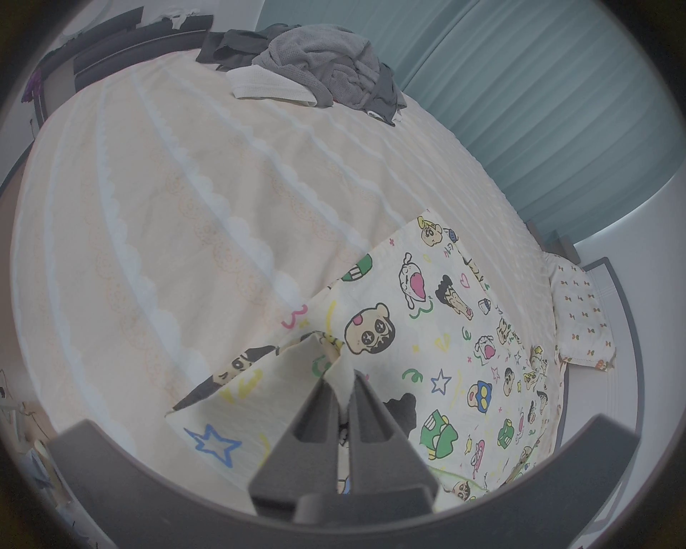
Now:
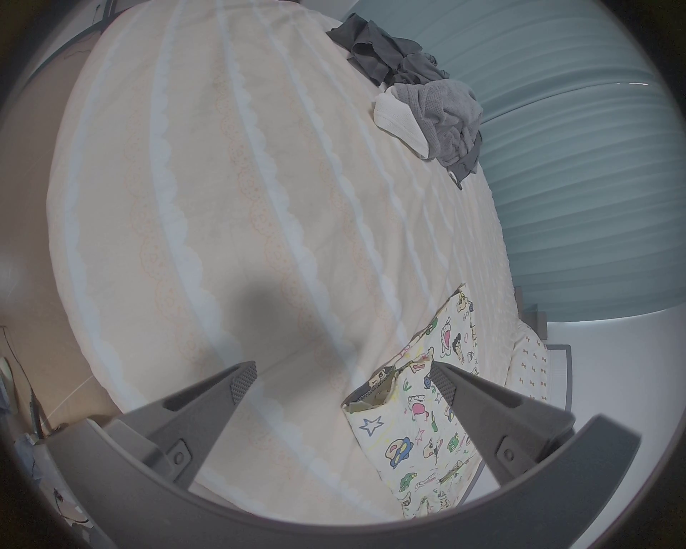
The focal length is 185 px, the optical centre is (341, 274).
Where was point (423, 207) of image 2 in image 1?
[313, 140]
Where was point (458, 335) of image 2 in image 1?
[444, 277]
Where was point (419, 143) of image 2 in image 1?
[295, 91]
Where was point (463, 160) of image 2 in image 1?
[375, 93]
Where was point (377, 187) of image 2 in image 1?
[224, 139]
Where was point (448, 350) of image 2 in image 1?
[426, 303]
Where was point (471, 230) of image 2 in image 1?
[425, 159]
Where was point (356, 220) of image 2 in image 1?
[186, 175]
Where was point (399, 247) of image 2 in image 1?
[262, 182]
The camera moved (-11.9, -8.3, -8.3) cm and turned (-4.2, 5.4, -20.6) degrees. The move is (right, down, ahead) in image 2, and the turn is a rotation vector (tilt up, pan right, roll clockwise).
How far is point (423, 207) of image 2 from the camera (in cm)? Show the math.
In image 1: (313, 140)
Lens distortion: too large to triangulate
Depth by eye ≈ 27.1 cm
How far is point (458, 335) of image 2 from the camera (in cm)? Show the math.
In image 1: (444, 277)
Lens distortion: too large to triangulate
Depth by eye ≈ 29.6 cm
